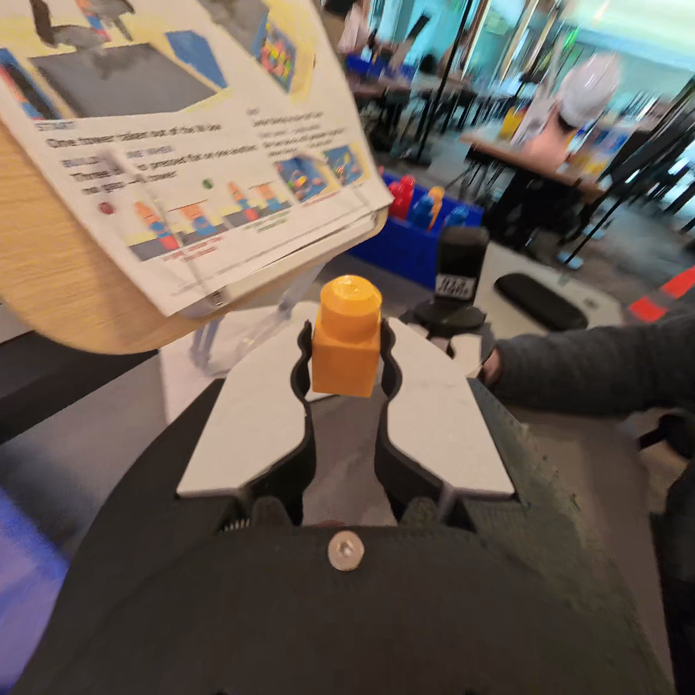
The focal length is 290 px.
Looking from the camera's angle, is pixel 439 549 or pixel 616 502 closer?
pixel 439 549

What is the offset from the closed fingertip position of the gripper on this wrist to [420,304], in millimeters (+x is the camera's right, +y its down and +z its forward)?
(83, -38, 188)

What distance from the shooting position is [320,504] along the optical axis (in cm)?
27.5

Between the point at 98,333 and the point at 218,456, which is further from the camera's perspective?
the point at 98,333

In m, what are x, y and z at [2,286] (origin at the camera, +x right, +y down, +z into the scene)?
(-0.153, -0.027, 0.130)

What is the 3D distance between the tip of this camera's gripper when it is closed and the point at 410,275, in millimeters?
449

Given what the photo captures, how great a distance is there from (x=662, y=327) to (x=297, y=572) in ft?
1.81

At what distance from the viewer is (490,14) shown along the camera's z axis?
4.72 metres

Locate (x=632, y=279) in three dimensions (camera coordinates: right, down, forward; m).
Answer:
(2.710, -0.645, 2.772)

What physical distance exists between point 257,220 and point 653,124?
6.821 feet

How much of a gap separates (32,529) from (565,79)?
2050 mm

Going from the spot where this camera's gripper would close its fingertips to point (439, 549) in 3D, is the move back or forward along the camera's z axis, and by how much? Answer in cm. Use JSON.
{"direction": "back", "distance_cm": 9.3}

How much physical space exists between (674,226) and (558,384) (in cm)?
644.2

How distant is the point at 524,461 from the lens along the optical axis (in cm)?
6.8

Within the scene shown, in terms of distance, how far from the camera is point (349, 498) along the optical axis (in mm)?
285

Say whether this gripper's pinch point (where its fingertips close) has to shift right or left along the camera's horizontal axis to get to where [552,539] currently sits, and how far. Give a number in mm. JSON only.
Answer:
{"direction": "right", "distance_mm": 38}

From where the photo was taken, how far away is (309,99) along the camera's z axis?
267 mm

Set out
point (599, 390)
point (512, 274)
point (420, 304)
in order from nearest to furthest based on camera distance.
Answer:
point (420, 304), point (599, 390), point (512, 274)

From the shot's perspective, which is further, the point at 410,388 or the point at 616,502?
the point at 616,502

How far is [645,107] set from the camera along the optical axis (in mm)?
4114

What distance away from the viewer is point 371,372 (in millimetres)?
138

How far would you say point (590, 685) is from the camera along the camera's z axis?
0.120 feet

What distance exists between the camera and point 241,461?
2.65 inches

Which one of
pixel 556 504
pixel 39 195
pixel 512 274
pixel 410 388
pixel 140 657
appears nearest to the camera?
pixel 140 657

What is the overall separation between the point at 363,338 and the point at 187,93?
8.20 inches

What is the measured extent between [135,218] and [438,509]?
204mm

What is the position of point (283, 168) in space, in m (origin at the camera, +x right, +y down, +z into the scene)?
(-0.053, -0.149, 0.242)
